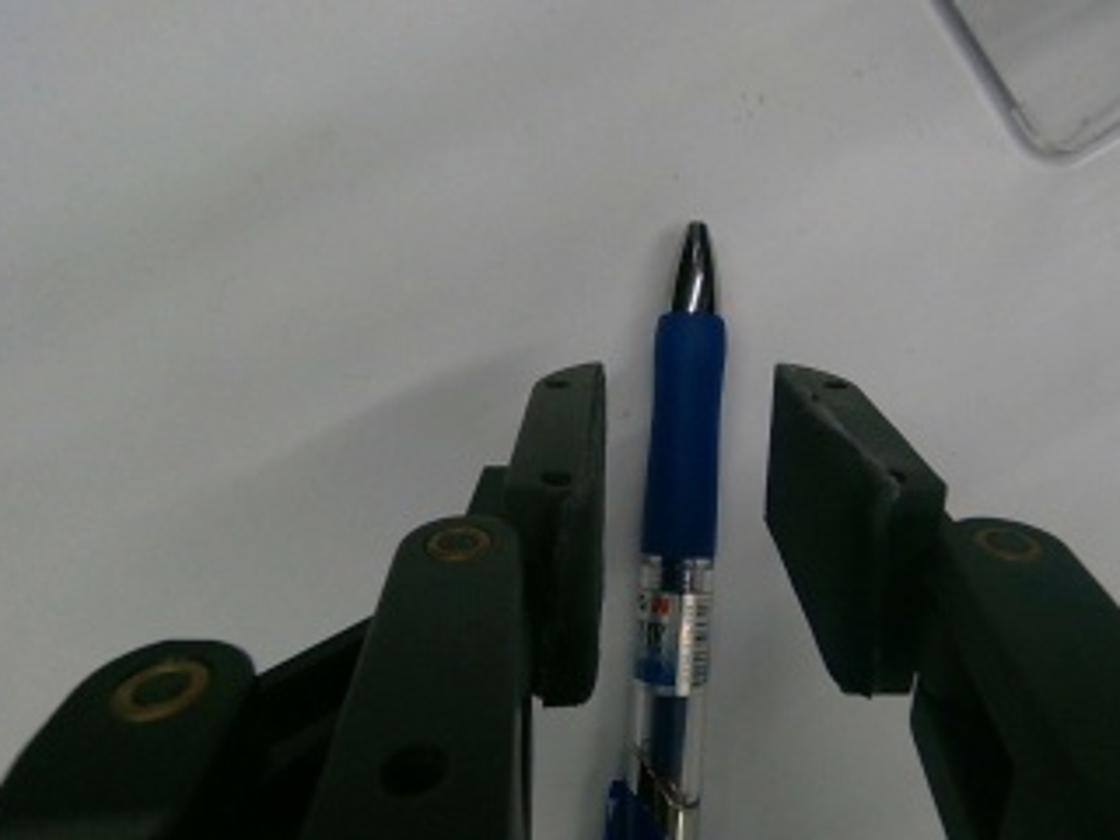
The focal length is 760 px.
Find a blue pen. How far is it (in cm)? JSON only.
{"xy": [656, 796], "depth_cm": 10.3}
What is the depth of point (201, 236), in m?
0.123
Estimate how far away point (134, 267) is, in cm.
12.2
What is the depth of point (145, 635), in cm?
11.7
